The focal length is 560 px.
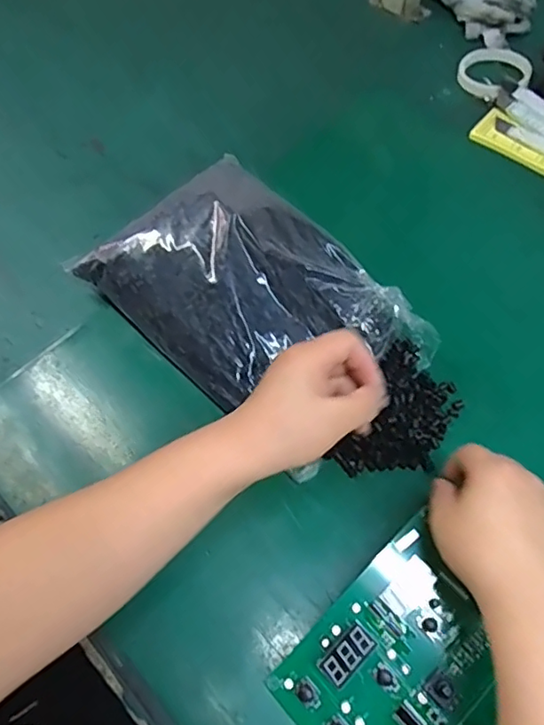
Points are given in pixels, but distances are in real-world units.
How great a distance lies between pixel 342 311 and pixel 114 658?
310mm

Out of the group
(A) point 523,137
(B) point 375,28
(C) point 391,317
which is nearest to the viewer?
(C) point 391,317

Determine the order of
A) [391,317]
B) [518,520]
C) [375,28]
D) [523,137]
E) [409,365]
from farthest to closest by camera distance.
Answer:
[375,28], [523,137], [409,365], [391,317], [518,520]

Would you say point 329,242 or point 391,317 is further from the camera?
point 329,242

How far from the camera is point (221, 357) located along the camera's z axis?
0.477 m

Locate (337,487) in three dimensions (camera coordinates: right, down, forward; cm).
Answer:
(5.3, 10.1, 45.8)

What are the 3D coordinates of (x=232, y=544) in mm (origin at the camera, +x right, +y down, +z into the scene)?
(-31, 140, 437)

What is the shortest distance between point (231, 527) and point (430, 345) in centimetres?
23.3

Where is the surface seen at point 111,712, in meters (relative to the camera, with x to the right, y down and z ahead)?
(-0.134, 0.290, 0.470)

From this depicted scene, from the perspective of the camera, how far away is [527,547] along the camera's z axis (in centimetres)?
31.5

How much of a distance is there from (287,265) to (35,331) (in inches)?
9.79

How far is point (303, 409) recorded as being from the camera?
0.347 m

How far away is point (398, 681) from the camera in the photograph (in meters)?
0.370

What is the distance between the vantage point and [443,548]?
0.335 m

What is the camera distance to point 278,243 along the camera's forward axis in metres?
0.495

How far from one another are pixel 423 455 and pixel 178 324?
234 mm

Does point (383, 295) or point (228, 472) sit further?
point (383, 295)

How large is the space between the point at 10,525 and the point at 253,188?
1.161 feet

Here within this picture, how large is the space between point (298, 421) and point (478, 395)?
22.5 centimetres

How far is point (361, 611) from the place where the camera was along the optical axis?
1.277 ft

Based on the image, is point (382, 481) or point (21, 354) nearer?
point (382, 481)

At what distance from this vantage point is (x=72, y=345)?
527 millimetres

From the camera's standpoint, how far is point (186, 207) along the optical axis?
51.8 cm
